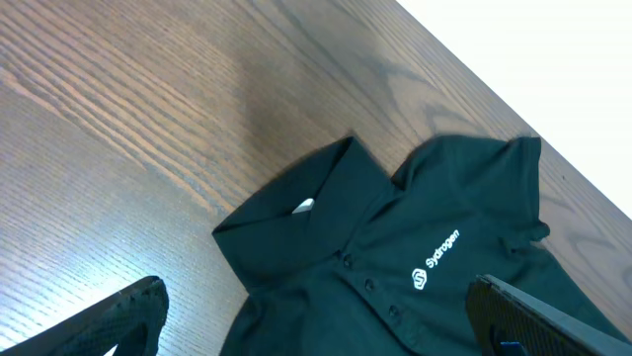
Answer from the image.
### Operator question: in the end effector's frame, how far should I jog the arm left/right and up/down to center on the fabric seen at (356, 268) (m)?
right by 0.043 m, then down by 0.176 m

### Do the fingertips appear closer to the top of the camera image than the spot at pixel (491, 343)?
yes

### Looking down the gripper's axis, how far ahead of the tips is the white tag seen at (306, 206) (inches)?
about 9.1 in

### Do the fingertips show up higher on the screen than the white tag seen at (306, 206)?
no

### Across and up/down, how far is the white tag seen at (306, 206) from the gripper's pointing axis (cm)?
left by 1.3 cm, then down by 10.9 cm

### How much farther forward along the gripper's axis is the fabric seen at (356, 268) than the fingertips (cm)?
about 20.8 cm

